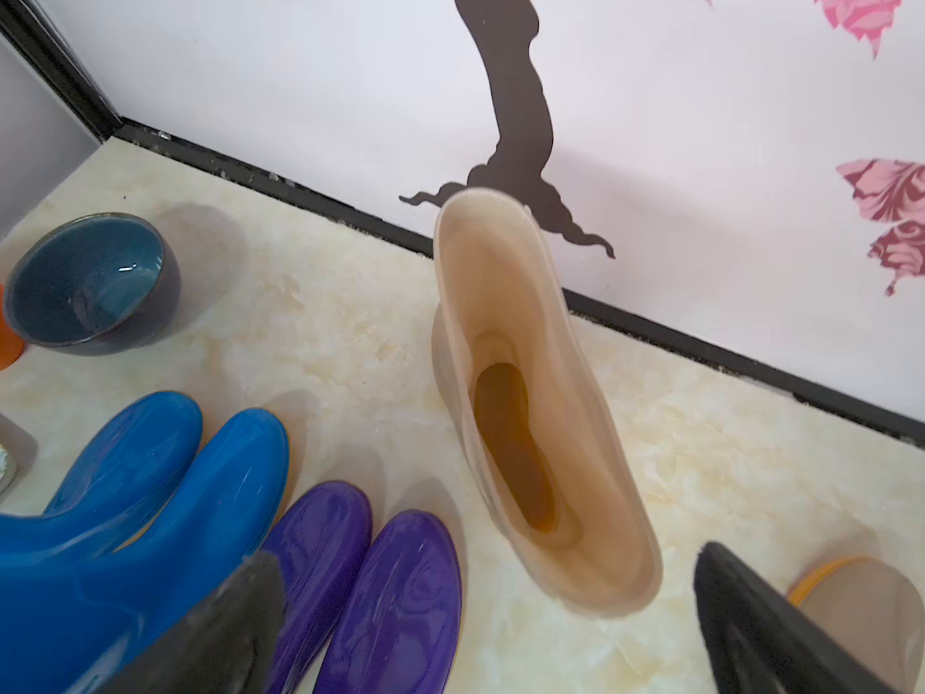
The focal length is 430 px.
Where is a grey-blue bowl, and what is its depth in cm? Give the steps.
Position in the image: (91, 288)
Endpoints: (67, 223), (113, 352)
Span in pixels = sqrt((113 - 67)**2 + (352 - 223)**2) = 137 px
Physical span ~ 13.8 cm
Depth = focal length * physical span / span in pixels = 430 * 13.8 / 137 = 43.3 cm
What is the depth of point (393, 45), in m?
0.366
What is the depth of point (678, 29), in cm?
28.2
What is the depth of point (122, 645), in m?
0.274
